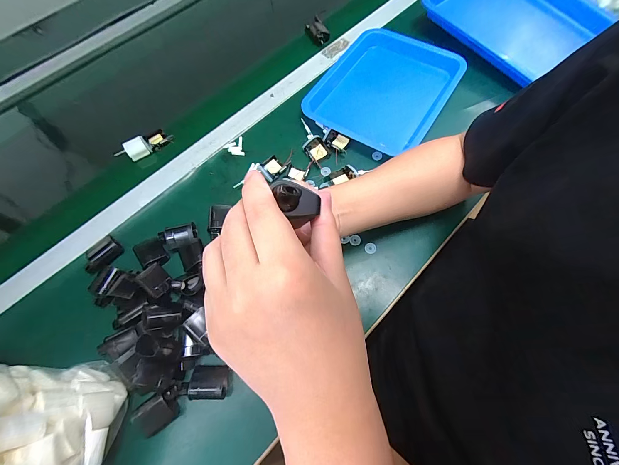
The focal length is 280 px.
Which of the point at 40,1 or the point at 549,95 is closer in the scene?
the point at 549,95

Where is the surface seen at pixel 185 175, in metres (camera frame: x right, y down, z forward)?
(-0.219, -0.100, 0.489)

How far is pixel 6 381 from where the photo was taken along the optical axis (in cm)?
26.1

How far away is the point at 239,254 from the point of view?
0.490 ft

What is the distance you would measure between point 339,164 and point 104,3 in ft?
2.334

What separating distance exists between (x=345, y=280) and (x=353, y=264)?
250 mm

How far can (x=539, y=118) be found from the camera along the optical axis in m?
0.252

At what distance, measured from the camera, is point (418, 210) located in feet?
1.251

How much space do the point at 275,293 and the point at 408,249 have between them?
13.22 inches

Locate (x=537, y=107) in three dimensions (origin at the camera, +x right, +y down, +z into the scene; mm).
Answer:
(213, -117, 258)

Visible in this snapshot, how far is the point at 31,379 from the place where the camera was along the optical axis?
0.971 feet

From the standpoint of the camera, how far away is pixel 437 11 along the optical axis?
58.6 cm

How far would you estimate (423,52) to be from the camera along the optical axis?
571 millimetres

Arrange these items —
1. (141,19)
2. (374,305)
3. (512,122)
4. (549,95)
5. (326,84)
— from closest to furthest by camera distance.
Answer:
(549,95)
(512,122)
(374,305)
(326,84)
(141,19)

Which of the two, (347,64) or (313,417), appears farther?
(347,64)

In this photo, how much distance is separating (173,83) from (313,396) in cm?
135.6

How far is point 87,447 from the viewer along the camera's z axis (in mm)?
288

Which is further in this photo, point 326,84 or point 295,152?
point 326,84

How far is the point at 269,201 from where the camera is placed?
0.530ft

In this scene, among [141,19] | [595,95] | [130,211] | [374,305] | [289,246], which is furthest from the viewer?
[141,19]

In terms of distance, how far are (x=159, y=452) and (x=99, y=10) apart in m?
0.934

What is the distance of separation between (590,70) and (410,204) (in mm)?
197

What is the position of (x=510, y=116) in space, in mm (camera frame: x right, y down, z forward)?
(216, -125, 297)
